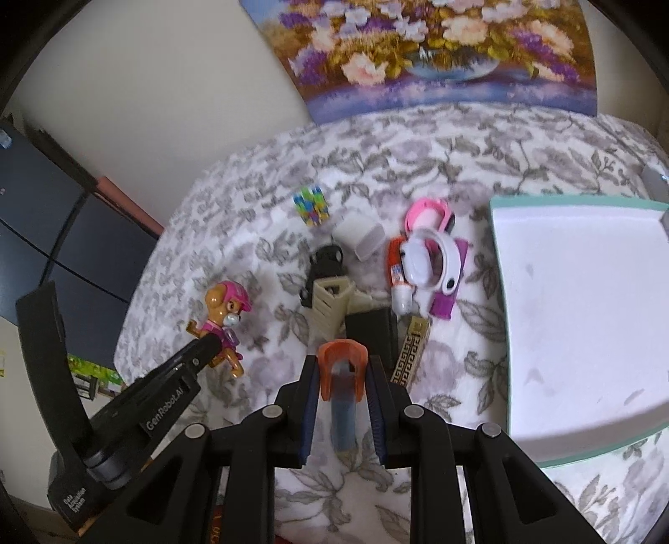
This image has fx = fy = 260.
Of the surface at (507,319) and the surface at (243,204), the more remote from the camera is the surface at (243,204).
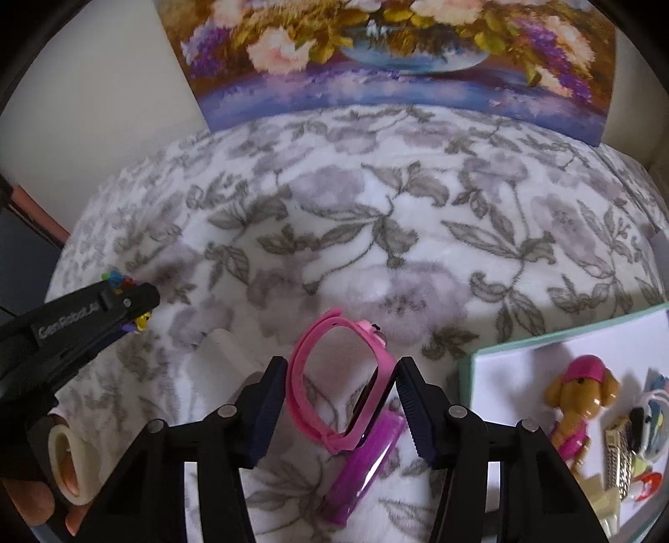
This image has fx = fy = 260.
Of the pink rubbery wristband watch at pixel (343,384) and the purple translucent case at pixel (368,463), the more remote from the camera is the pink rubbery wristband watch.
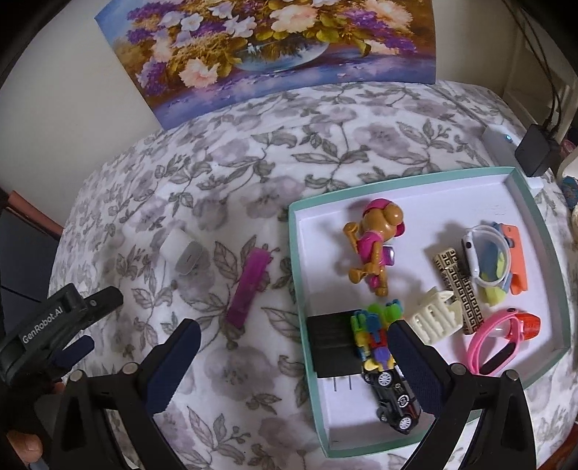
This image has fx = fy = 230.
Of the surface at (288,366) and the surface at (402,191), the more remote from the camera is the surface at (402,191).
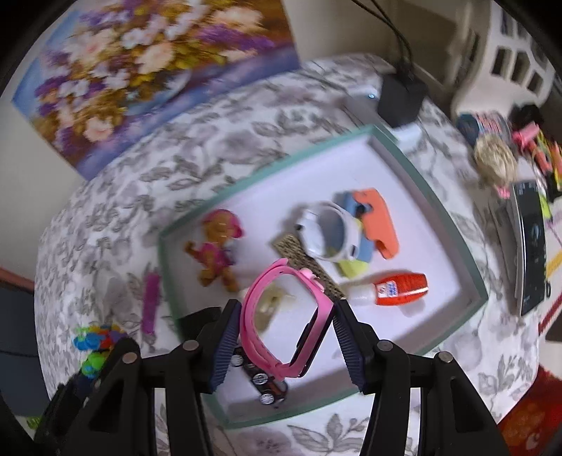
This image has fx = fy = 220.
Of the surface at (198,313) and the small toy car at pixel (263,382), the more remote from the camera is the surface at (198,313).
